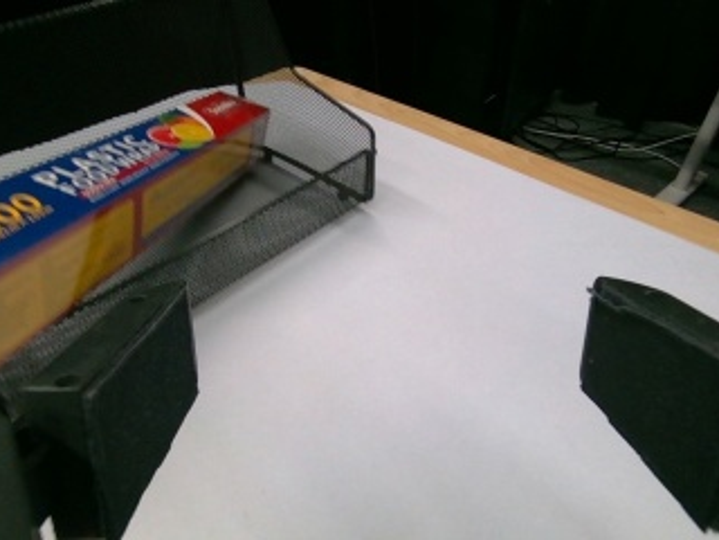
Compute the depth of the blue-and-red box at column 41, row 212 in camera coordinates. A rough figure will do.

23 centimetres.

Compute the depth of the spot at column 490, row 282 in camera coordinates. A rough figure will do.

36 centimetres.

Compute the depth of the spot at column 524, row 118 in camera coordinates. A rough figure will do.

190 centimetres.

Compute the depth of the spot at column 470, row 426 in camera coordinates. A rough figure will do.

27 centimetres.

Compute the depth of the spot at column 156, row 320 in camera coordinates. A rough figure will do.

8 centimetres.

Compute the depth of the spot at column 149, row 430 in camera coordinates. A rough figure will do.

8 centimetres.

